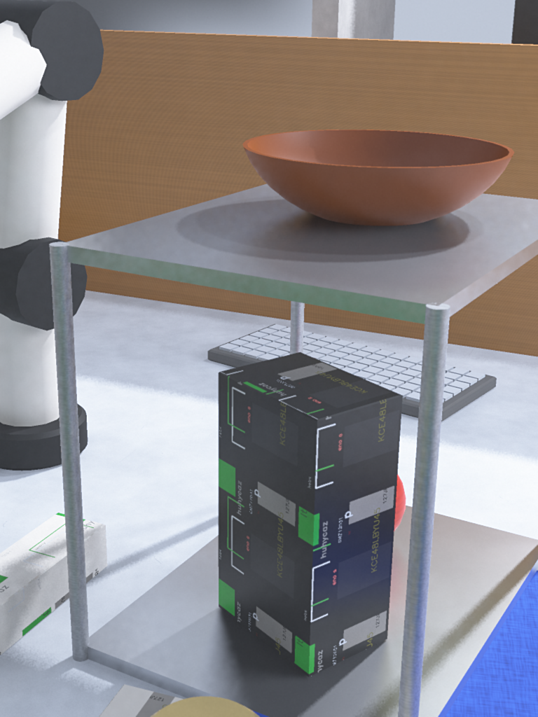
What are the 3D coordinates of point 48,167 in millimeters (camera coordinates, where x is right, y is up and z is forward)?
(-185, 161, 873)

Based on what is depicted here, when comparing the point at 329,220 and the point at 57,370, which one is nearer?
the point at 57,370

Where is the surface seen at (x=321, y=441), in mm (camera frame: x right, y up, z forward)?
(29, -47, 583)

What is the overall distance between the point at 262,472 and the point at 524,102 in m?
0.695

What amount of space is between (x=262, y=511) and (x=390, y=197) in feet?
0.675

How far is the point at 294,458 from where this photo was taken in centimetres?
60.1

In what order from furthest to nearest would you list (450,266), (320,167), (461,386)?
(461,386), (320,167), (450,266)

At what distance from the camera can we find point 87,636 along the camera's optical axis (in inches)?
25.94

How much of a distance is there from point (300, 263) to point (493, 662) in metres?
0.303

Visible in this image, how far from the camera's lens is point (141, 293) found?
4.721ft

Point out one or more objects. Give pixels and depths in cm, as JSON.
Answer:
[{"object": "bowl", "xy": [377, 185], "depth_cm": 58.5}]

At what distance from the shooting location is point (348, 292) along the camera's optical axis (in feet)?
1.622

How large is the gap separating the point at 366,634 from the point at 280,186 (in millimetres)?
286

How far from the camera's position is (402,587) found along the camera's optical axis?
2.401ft

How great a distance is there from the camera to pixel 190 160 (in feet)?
4.415

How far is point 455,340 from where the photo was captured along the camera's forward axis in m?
1.271

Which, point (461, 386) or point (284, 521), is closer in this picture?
point (284, 521)

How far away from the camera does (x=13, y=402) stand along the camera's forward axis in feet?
3.017
